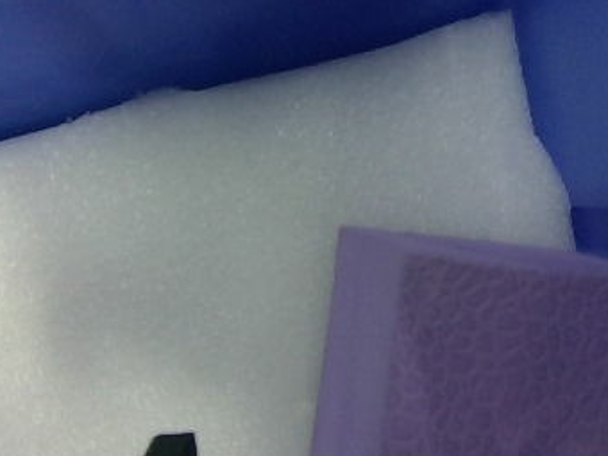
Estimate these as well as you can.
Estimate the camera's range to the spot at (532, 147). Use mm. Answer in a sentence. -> Measured from the camera, the spot at (532, 147) is 200 millimetres away.
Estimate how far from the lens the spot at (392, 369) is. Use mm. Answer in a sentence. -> The distance between the lens and the spot at (392, 369) is 137 millimetres.
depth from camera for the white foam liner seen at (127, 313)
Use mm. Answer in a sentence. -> The white foam liner seen at (127, 313) sits 191 millimetres from the camera.
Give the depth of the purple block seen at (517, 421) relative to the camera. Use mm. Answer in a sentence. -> In this image, the depth of the purple block seen at (517, 421) is roughly 141 millimetres.
